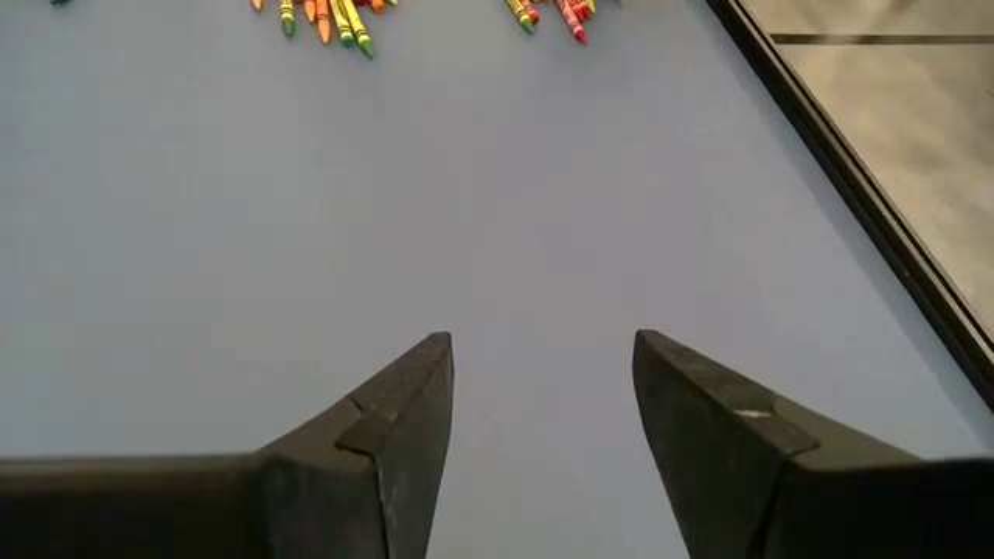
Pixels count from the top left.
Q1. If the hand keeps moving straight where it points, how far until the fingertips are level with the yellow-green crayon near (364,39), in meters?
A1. 0.308

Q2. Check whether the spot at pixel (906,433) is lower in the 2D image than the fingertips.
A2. yes

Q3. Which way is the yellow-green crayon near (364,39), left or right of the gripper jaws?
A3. left

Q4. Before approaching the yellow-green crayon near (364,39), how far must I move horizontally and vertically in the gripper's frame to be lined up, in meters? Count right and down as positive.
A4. [-0.106, -0.088]

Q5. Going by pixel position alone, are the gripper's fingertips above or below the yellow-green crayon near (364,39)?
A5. below

